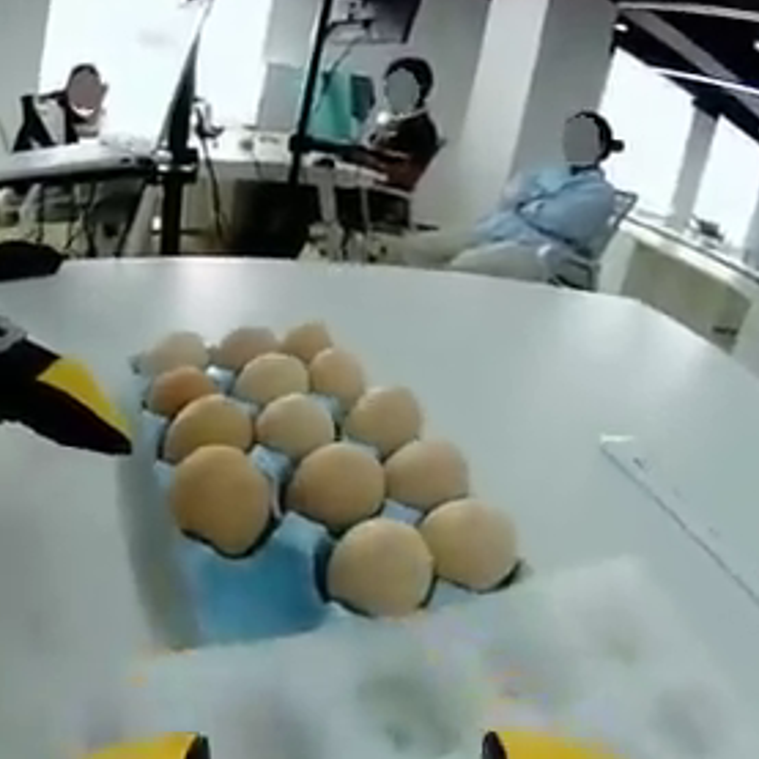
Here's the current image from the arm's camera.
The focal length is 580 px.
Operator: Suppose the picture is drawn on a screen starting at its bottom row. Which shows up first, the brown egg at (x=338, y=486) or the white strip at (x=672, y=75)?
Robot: the brown egg
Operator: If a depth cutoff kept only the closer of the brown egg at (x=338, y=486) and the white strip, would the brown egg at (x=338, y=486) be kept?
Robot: yes
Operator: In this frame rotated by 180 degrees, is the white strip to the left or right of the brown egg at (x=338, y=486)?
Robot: left
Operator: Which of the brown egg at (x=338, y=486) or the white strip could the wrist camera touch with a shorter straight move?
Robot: the brown egg
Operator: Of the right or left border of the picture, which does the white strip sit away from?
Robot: left
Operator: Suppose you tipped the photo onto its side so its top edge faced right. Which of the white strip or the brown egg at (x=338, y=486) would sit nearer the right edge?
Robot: the white strip
